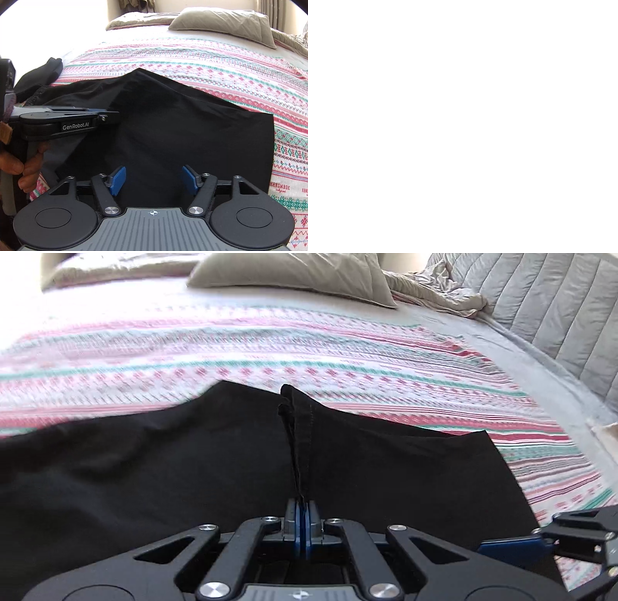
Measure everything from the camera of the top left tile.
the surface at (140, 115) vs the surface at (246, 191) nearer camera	the surface at (246, 191)
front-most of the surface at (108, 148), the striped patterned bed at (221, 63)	the surface at (108, 148)
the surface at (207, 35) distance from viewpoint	57.5 cm
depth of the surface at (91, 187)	8.0 cm
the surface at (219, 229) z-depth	4.1 cm
